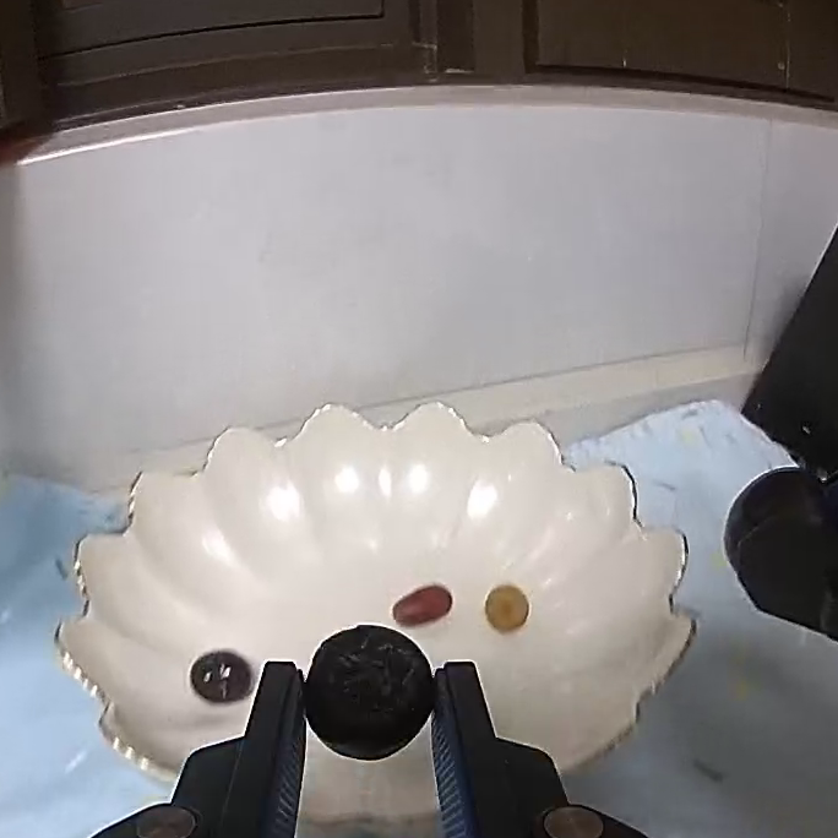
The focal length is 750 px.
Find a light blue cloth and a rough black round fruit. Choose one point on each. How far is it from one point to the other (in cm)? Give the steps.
Light blue cloth: pixel (782, 763), depth ≈ 29.2 cm
Rough black round fruit: pixel (371, 671), depth ≈ 12.0 cm
Offset in the image plane ≈ 21.2 cm
Depth offset = 29.2 - 12.0 = 17.2 cm
Straight-line distance = √(offset in the image plane² + depth offset²) = √(21.2² + 17.2²) = 27.3 cm
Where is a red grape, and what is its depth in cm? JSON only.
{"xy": [423, 604], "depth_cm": 37.8}
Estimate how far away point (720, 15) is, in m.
0.462
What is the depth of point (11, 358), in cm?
38.7
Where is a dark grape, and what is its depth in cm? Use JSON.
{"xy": [221, 678], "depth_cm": 33.4}
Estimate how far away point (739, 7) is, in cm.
46.1
